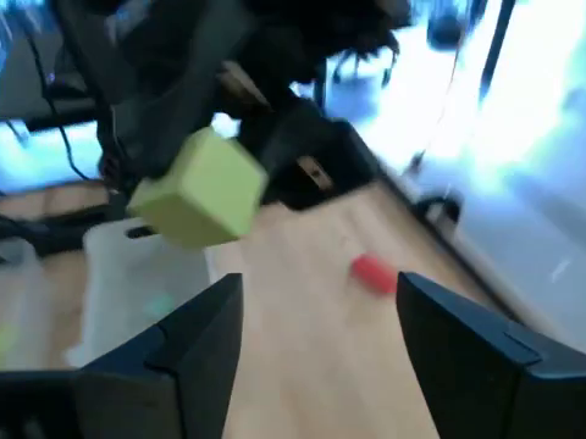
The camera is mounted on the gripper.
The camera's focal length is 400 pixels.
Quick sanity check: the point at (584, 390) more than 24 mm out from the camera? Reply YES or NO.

YES

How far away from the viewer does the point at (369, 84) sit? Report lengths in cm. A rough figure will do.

321 cm

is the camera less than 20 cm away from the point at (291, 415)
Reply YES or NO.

NO

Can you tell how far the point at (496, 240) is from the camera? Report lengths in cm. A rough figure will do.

182 cm

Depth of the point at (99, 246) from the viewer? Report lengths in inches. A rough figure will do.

19 in

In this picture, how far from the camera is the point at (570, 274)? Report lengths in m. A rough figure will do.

1.65 m

